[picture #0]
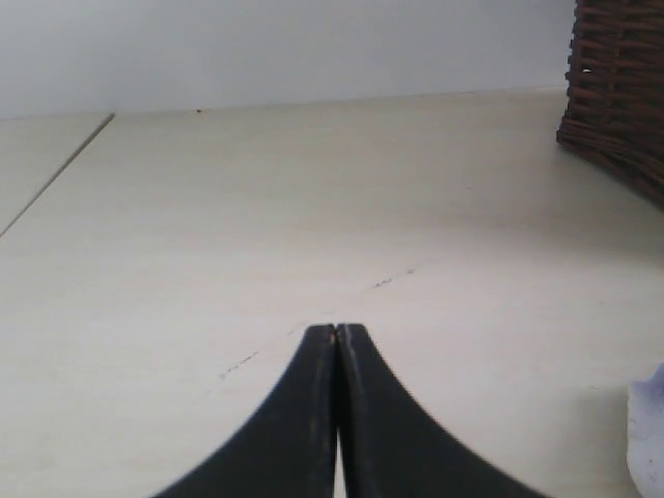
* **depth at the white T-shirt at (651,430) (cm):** 26
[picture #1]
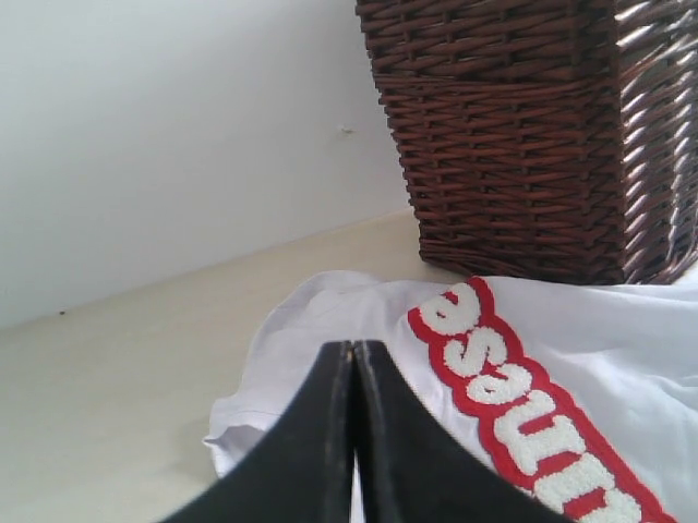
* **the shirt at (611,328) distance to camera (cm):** 35
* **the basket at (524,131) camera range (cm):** 39
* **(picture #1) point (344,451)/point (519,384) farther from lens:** point (519,384)
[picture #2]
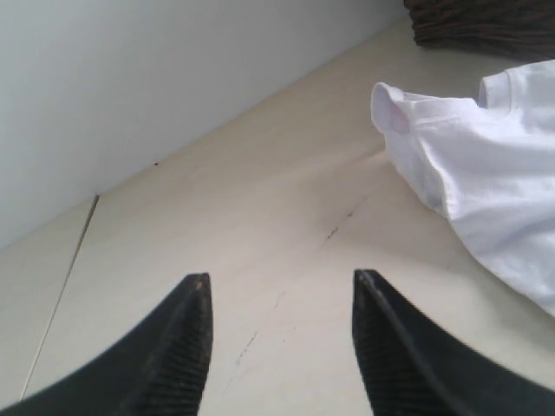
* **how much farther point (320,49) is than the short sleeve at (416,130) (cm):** 33
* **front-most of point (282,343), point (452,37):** point (282,343)
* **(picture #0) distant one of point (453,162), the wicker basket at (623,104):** point (453,162)
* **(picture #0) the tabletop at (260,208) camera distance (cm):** 47
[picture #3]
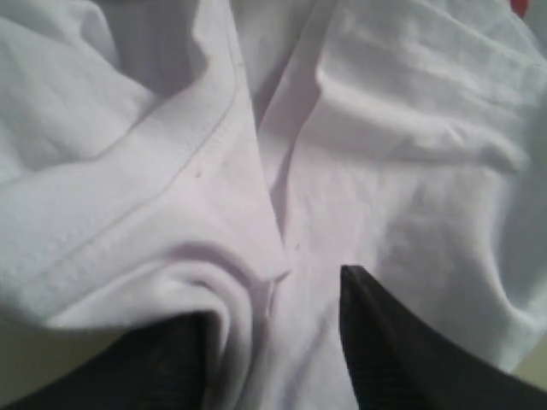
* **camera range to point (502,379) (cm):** 6
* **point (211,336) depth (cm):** 11
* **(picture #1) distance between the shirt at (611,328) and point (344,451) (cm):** 32
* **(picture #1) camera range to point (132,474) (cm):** 41
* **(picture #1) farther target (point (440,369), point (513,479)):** point (440,369)
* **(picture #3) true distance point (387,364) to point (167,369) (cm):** 4
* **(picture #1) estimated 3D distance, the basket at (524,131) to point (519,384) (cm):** 18
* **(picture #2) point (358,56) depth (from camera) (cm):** 62
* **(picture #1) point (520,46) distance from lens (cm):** 35
